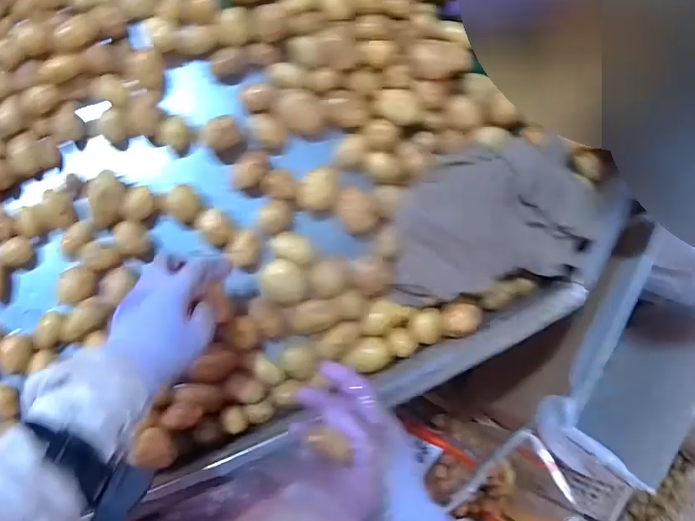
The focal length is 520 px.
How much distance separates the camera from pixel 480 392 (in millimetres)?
989

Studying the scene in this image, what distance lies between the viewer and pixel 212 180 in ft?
1.823

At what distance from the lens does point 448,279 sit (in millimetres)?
527

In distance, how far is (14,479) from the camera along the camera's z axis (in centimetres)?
25.3

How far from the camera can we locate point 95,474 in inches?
12.43

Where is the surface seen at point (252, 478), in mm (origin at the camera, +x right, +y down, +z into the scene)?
(-122, 283, 623)

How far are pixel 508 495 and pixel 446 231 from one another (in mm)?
716

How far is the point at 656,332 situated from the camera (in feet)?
3.415

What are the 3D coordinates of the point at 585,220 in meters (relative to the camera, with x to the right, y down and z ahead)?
(0.281, -0.051, 0.565)

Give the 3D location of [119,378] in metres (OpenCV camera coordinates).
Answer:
(-0.173, 0.088, 0.358)

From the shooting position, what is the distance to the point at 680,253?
79.2cm

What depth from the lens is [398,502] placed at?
386mm

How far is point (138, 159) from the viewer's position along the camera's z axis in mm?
540
